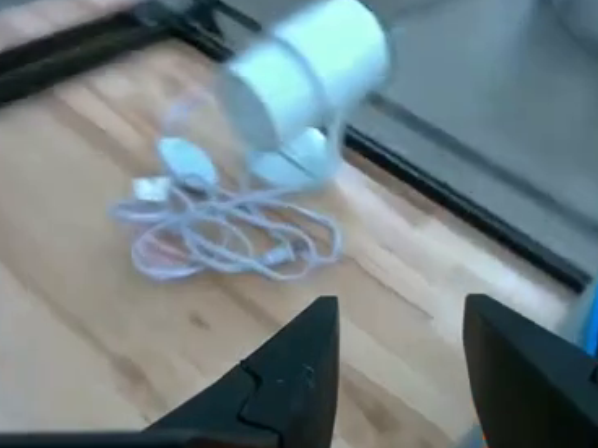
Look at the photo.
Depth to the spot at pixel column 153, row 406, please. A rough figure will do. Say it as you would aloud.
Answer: Seventeen inches.
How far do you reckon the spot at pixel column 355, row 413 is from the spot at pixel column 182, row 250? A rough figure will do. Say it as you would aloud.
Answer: Eight inches.
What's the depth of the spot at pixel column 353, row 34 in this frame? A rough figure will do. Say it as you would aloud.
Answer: Twenty inches.
